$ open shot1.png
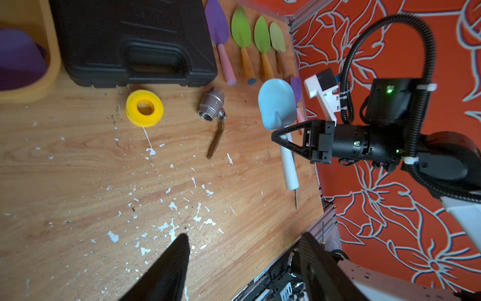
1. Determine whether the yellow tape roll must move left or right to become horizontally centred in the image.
right
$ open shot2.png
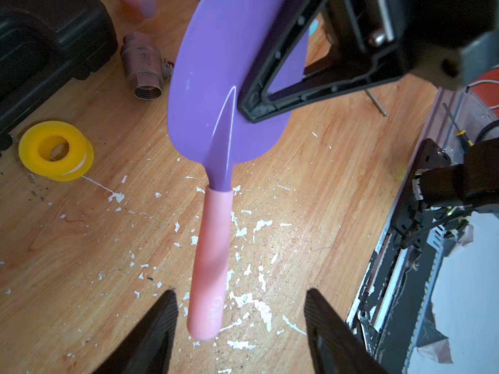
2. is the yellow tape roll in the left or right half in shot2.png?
left
